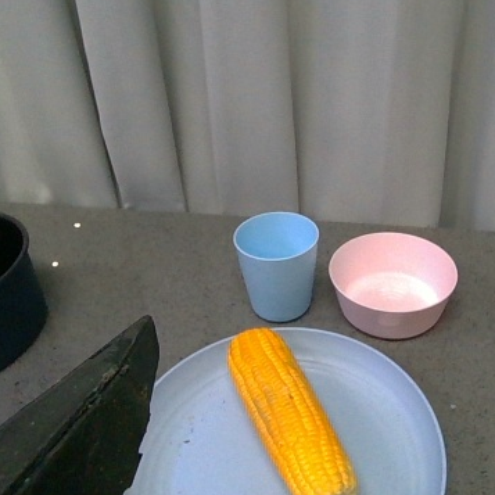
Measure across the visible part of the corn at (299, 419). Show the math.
True size ≈ 4.6 cm
Edges: (261, 440), (322, 408)
Size in pixels = √((322 − 261)² + (440 − 408)²) = 69 px
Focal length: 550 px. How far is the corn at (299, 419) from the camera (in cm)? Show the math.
Depth = focal length × true size ÷ size in pixels = 550 × 4.6 ÷ 69 = 36.7 cm
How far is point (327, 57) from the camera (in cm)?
58.7
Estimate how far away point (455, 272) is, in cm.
51.4
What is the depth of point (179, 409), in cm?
42.0
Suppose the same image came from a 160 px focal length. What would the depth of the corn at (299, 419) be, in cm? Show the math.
Depth = focal length × true size ÷ size in pixels = 160 × 4.6 ÷ 69 = 10.7 cm
